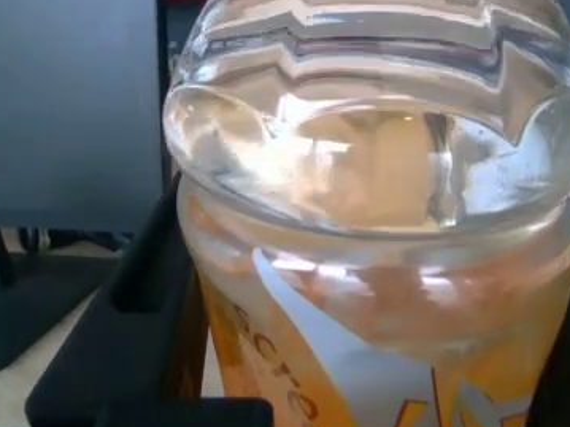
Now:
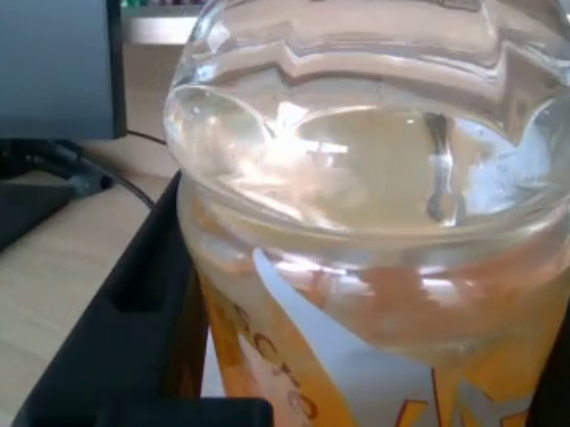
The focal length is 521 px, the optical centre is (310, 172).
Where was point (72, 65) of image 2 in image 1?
[130, 173]
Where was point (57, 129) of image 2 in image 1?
[116, 222]
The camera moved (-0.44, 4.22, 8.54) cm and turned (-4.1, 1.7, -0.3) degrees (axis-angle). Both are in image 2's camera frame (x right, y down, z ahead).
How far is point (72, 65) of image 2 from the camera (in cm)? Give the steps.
In image 1: (130, 173)
Lens distortion: small
Without the rotation = (130, 173) rotated by (4.1, -1.7, 0.3) degrees = (112, 134)
Shift in y = 134 - 65 = 69 px
Pixels from centre = 134 - 172 = -38 px
Depth = (focal length * move down - pixels from centre * move ahead) / shift = (521 * 4.22 - (-38) * 8.54) / 69 = (2198.62 - (-324.52)) / 69 = 2523.14 / 69 = 36.6 cm
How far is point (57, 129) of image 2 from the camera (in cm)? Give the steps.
In image 1: (116, 222)
Lens distortion: small
Without the rotation = (116, 222) rotated by (4.1, -1.7, 0.3) degrees = (99, 184)
Shift in y = 184 - 129 = 55 px
Pixels from centre = 184 - 172 = 12 px
Depth = (focal length * move down - pixels from centre * move ahead) / shift = (521 * 4.22 - 12 * 8.54) / 55 = (2198.62 - 102.48) / 55 = 2096.14 / 55 = 38.1 cm
